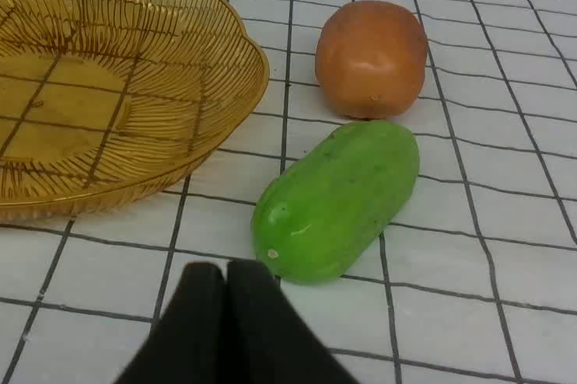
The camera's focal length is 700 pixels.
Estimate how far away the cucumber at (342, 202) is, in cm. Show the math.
Actual size ≈ 4.7 cm
Endpoints: (297, 161), (378, 235)
Apparent size = √((378 - 297)² + (235 - 161)²) = 110 px
Distance = focal length × actual size / apparent size = 700 × 4.7 / 110 = 29.9 cm
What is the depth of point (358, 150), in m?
0.32
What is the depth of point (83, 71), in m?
0.43
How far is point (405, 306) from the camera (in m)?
0.30
